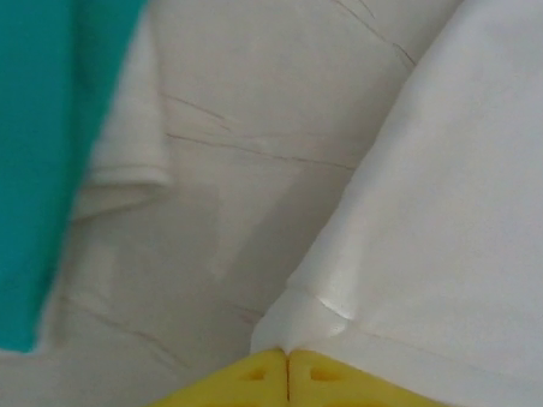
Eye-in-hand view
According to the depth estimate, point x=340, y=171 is 138 mm from the camera.
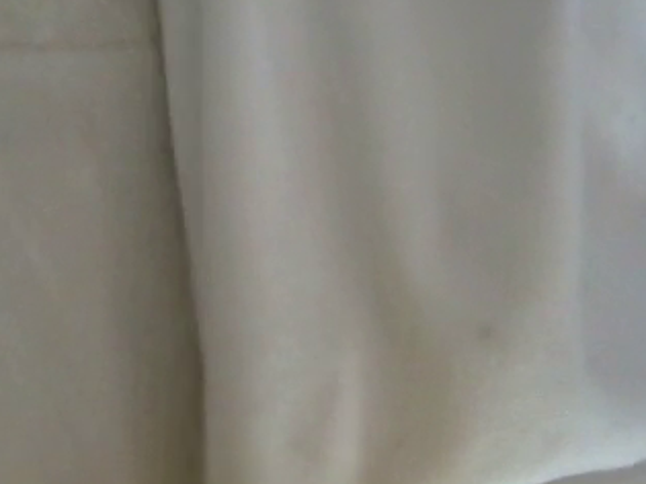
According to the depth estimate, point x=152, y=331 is 101 mm from the camera.
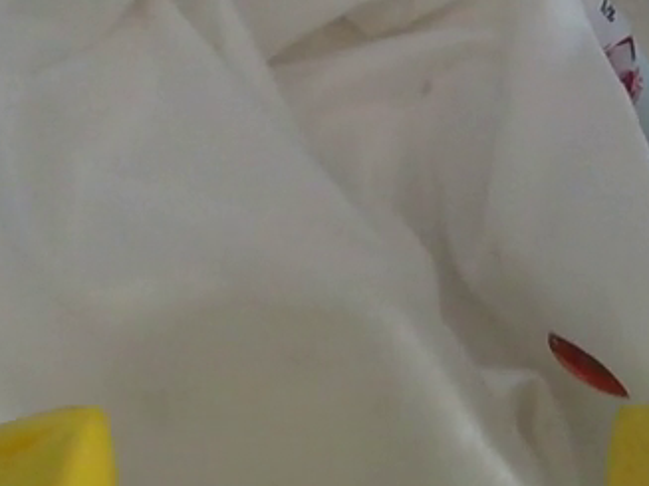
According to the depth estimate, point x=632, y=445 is 91 mm from the camera.
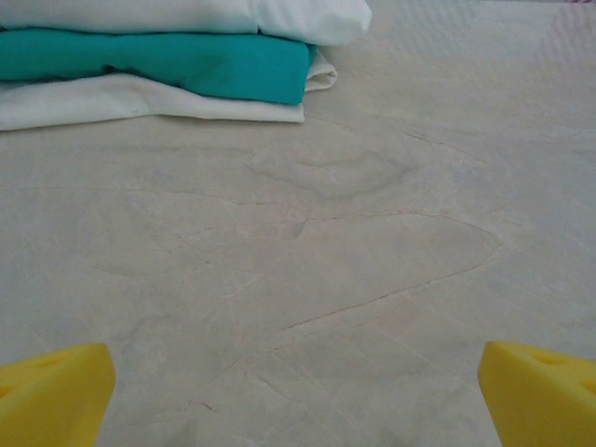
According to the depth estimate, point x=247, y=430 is 129 mm from the camera.
